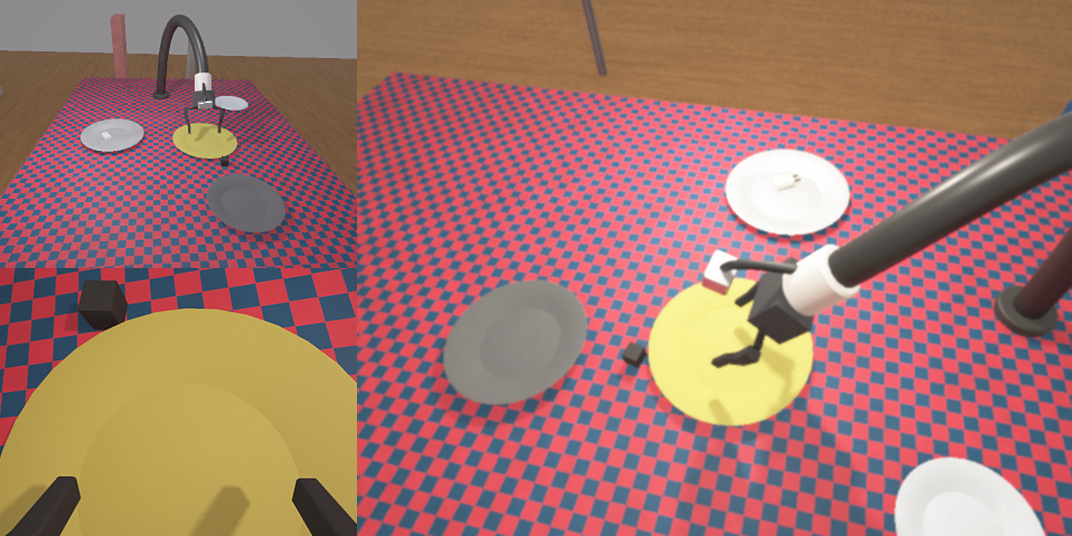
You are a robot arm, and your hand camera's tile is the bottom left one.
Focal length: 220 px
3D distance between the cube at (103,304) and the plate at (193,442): 11.9 cm.
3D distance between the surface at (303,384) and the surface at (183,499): 10.9 cm.
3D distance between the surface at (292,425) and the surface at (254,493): 5.0 cm.
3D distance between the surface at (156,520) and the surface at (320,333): 17.7 cm.
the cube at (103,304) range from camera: 16.3 cm.
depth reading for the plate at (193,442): 15.4 cm.
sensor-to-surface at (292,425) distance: 14.7 cm.
